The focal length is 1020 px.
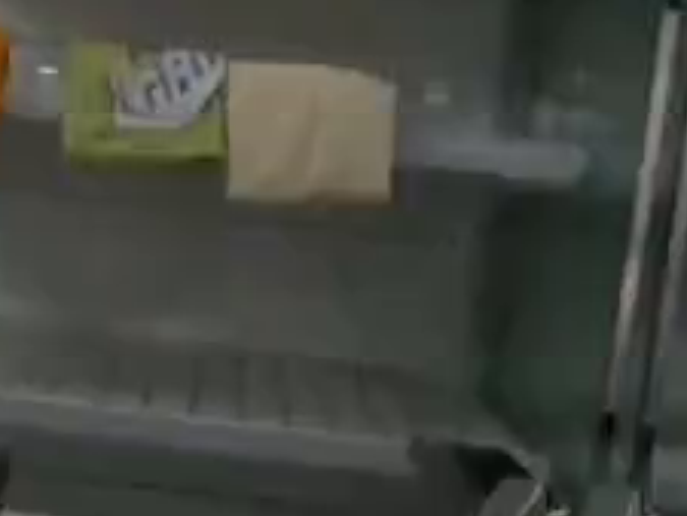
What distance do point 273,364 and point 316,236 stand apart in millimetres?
207

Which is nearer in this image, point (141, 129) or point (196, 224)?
point (141, 129)

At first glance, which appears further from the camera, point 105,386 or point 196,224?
point 196,224

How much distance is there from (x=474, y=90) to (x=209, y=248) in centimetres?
47.0

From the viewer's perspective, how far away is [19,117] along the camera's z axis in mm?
1137

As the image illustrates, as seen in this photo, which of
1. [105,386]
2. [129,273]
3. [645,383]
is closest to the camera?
[645,383]

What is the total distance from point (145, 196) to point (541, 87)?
1.952ft

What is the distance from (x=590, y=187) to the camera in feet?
4.023

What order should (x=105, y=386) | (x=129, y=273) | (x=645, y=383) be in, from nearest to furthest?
(x=645, y=383), (x=105, y=386), (x=129, y=273)

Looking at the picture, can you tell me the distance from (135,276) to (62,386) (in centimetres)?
33.7

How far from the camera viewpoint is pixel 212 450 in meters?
1.160

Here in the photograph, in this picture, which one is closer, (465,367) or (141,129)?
(141,129)

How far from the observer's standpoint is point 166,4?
59.88 inches

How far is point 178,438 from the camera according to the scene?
3.800 ft

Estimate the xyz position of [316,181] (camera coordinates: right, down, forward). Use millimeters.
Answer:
(-34, -87, 1161)

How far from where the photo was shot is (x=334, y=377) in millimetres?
1462

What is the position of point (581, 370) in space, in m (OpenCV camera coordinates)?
(0.266, 0.128, 1.204)

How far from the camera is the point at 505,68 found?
5.178 ft

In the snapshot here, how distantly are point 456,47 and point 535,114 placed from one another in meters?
0.172

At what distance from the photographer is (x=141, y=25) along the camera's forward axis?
152.1cm

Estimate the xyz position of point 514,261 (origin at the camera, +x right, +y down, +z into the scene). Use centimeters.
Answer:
(23.9, 0.4, 150.2)

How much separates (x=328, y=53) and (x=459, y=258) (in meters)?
0.368

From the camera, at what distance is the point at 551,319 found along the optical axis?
133.1cm
